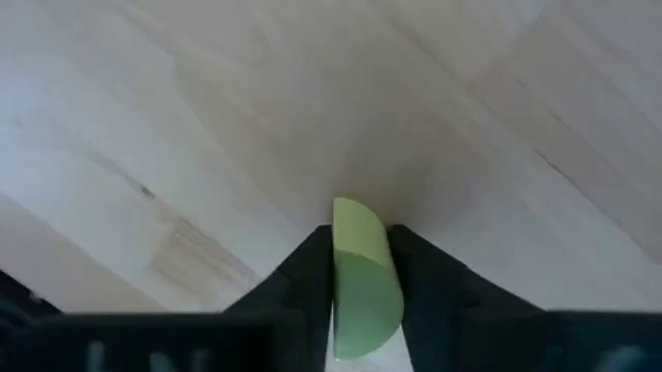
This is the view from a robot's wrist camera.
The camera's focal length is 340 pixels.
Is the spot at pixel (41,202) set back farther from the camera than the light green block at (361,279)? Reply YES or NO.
YES

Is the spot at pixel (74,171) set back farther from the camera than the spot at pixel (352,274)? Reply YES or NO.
YES

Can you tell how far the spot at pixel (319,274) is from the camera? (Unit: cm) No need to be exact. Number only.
7

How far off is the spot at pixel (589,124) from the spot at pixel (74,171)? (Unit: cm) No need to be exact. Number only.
16

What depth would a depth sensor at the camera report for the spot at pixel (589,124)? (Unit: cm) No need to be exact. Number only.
8

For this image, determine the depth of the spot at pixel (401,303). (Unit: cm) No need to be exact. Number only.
9

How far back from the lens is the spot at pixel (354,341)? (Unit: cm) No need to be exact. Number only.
9

